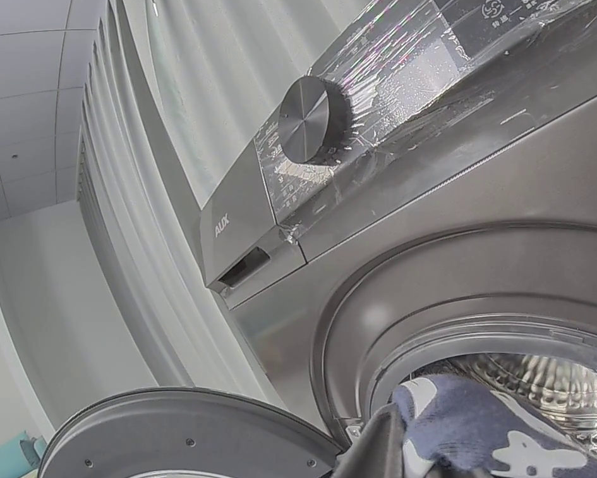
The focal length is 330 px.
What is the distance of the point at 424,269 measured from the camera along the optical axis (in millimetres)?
208

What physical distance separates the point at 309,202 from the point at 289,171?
1.20 inches

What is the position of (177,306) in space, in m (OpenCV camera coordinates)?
(-0.655, 0.350, 1.775)

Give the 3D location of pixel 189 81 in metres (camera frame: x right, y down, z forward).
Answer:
(-0.495, -0.656, 1.358)

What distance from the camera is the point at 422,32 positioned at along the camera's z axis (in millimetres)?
149

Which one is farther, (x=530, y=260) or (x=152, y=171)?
(x=152, y=171)

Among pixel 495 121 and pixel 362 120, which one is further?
pixel 362 120

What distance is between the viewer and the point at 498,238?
0.16m

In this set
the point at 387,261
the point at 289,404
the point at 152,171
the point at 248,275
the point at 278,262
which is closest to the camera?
the point at 387,261

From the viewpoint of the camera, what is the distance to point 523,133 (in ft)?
0.42

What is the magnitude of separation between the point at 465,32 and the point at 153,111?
167.4 cm

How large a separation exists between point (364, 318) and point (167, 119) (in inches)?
58.97

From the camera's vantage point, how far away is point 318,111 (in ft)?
0.66

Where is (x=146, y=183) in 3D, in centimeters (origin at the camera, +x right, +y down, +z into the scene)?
(-75.7, -26.3, 162.9)

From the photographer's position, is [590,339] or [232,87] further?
[232,87]

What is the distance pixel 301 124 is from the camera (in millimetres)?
217

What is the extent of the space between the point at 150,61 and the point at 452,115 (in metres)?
1.74

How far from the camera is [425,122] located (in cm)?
16.1

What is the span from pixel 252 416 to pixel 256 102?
99.2 centimetres

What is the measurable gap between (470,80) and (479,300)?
0.14 metres

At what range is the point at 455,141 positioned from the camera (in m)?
0.16

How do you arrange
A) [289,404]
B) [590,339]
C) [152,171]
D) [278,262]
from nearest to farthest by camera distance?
1. [590,339]
2. [278,262]
3. [289,404]
4. [152,171]

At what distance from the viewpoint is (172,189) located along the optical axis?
1.45 metres
